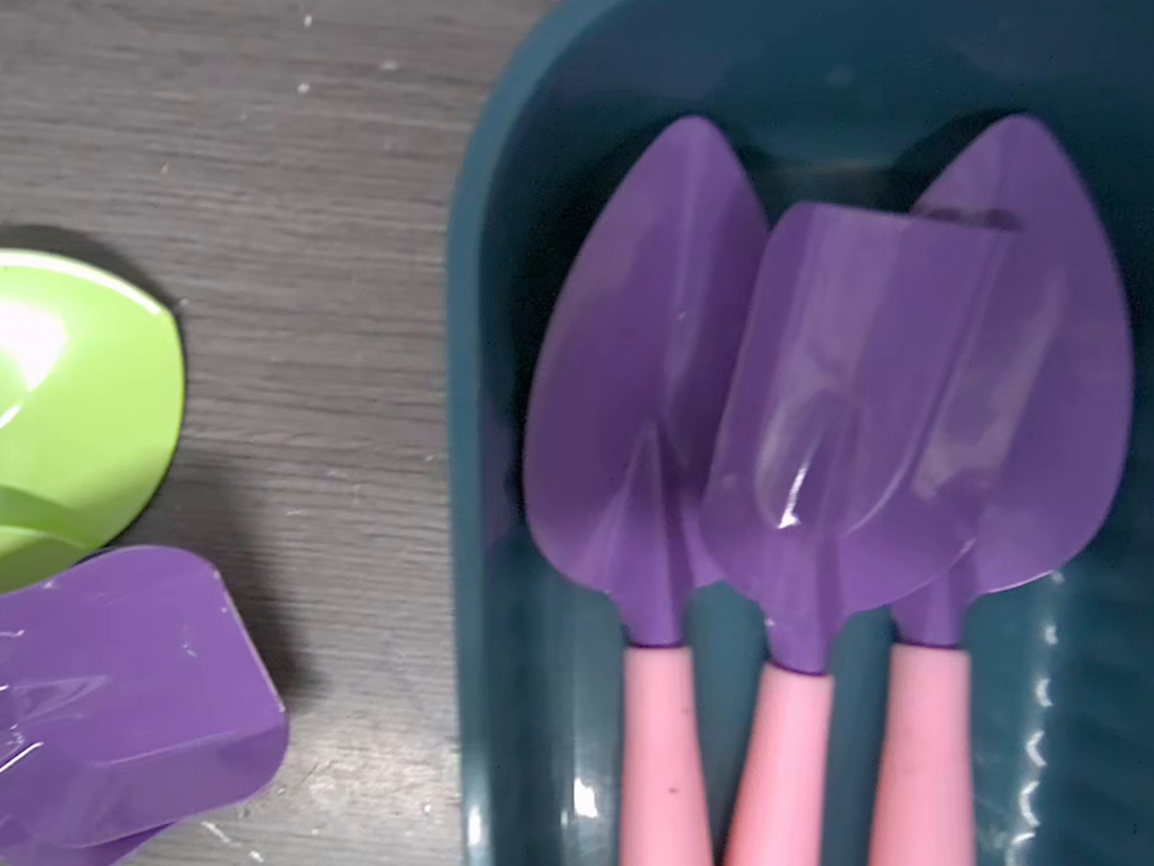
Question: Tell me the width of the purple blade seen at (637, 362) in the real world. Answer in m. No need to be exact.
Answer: Maybe 0.04 m.

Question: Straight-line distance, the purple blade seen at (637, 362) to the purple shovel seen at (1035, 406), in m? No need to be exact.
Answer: Just about 0.09 m.

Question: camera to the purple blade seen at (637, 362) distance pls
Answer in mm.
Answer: Looks like 146 mm.

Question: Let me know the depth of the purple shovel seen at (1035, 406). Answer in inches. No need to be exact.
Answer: I'd say 6 in.

